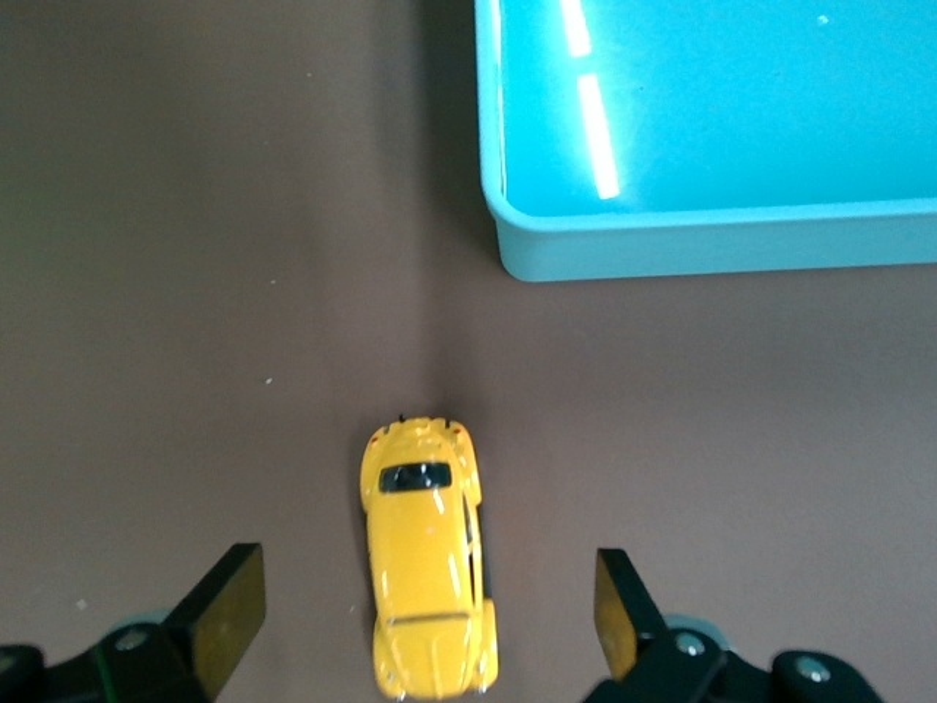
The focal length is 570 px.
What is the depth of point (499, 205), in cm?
14.0
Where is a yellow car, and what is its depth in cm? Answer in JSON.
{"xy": [420, 489], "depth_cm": 20.6}
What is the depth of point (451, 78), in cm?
24.8
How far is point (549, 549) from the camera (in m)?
0.232
